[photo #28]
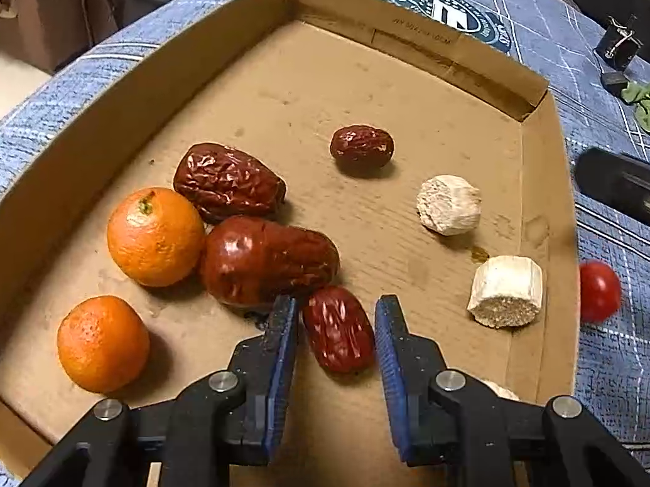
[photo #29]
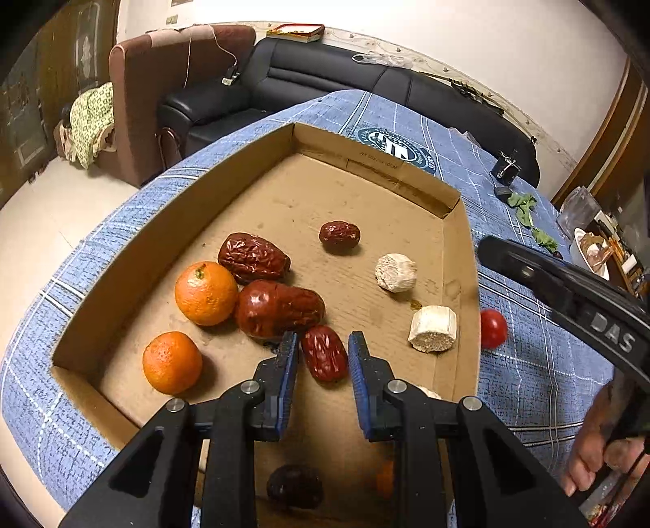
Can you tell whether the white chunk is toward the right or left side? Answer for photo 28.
right
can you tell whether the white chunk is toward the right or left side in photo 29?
right
